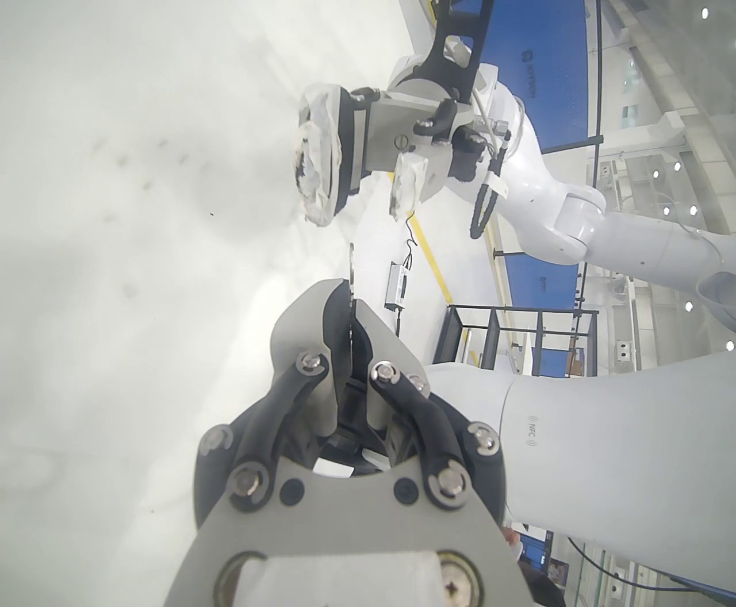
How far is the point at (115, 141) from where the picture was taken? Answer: 14.9 cm.
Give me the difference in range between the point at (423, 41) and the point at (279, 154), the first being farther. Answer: 185.6 cm.
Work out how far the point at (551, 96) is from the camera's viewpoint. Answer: 219.3 cm.
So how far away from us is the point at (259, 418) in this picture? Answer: 7.7 cm.
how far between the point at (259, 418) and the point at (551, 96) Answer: 324.4 cm.
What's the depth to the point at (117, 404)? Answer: 15.7 cm.
